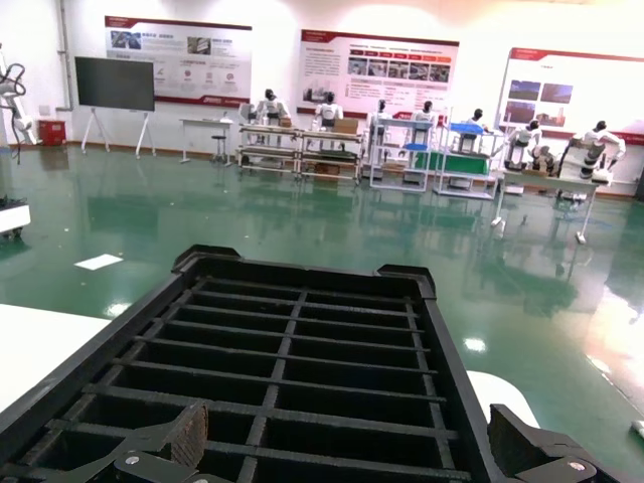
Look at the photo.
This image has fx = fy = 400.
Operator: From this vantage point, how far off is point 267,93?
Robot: 7.08 metres
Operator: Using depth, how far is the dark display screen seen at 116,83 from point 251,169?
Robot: 2.81 metres
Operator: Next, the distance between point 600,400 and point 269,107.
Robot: 6.59 metres
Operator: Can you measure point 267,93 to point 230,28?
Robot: 1.30 metres
